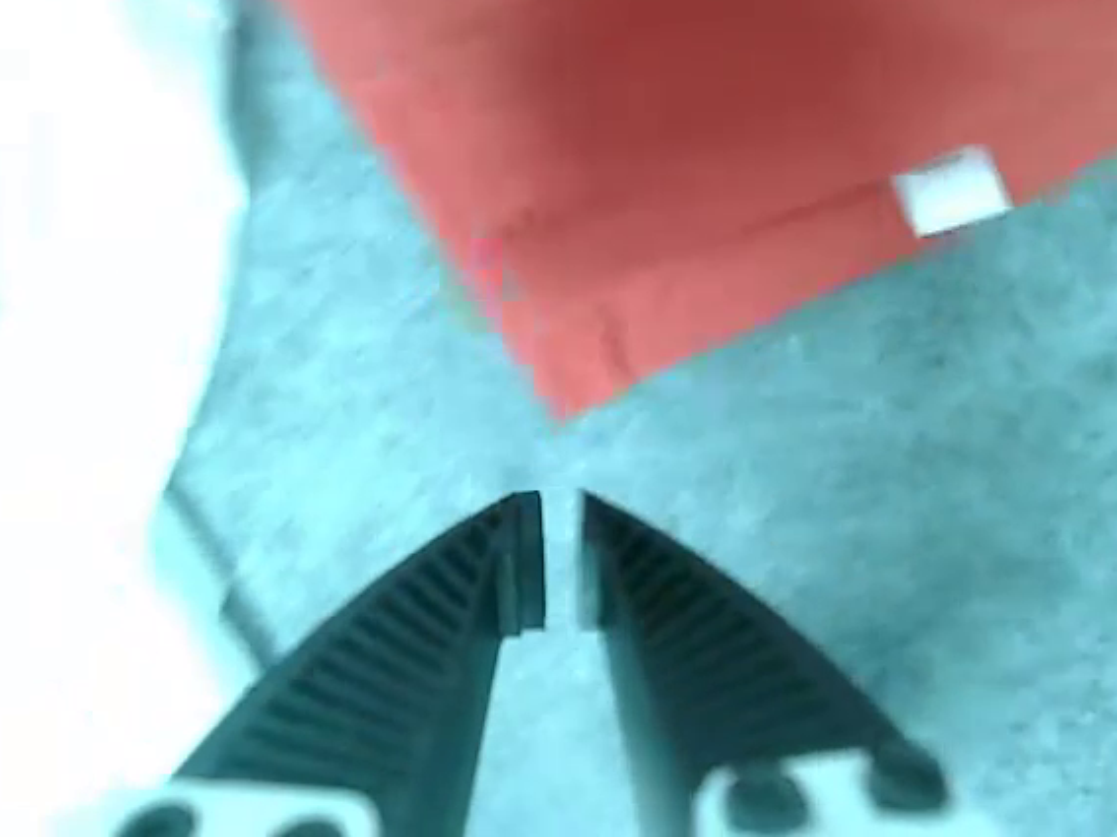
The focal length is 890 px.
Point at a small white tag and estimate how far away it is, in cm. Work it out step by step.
Pixel: (958, 192)
Opposite edges: (905, 211), (997, 175)
Apparent size = √((997 − 905)² + (211 − 175)²) = 99 px
Physical size ≈ 1.9 cm
Distance from the camera = focal length × physical size / apparent size = 890 × 1.9 / 99 = 17.1 cm
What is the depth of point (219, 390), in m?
0.196
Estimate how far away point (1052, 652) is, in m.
0.213
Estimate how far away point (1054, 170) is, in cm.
17.6
